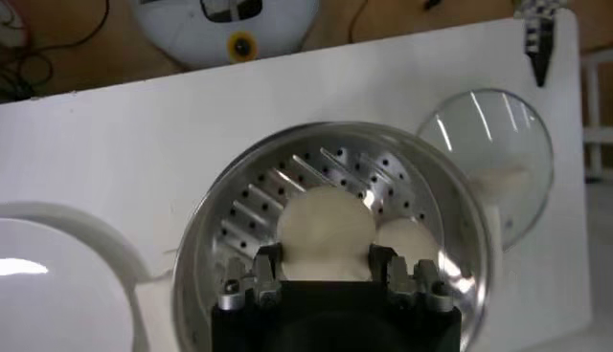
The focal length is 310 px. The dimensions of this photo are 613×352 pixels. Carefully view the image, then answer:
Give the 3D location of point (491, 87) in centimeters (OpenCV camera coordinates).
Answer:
(30.6, -15.2, 52.5)

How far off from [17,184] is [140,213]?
0.505ft

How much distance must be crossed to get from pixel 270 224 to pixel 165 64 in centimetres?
99.6

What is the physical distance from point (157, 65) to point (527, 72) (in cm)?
108.1

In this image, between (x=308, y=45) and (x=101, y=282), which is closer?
(x=101, y=282)

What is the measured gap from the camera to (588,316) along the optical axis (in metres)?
0.612

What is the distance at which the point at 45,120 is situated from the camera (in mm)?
407

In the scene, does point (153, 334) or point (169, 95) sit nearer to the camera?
point (153, 334)

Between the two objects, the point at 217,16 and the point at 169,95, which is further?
the point at 217,16

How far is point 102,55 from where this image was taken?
1.056 metres

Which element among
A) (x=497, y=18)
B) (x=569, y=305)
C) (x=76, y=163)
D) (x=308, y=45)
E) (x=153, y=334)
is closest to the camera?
(x=153, y=334)

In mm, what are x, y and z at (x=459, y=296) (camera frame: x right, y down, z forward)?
(155, 124, 324)

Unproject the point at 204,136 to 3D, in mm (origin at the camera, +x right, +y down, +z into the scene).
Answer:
(-151, -59, 448)

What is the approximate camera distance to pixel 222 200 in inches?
12.12

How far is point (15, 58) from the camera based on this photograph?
1014 mm

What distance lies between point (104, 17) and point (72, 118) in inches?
34.04

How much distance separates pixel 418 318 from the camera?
140 mm

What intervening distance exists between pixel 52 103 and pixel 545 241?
0.818 m

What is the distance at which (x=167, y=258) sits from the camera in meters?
0.455

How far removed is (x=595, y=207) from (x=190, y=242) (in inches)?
55.38

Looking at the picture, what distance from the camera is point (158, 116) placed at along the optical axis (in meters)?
0.434

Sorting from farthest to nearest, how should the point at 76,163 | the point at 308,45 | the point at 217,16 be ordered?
the point at 308,45, the point at 217,16, the point at 76,163

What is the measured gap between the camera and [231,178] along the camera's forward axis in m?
0.292
